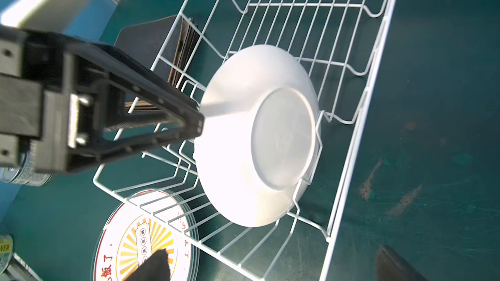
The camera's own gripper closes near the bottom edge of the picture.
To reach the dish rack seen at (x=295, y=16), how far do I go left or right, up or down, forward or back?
I'd say 58 millimeters right, 84 millimeters up and 403 millimeters forward.

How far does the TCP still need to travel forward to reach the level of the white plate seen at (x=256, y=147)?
124 millimeters from the fingertips.

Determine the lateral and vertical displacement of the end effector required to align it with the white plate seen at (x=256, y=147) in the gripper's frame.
To center the white plate seen at (x=256, y=147) on the tool axis, the gripper moves 9 millimeters left and 21 millimeters down.

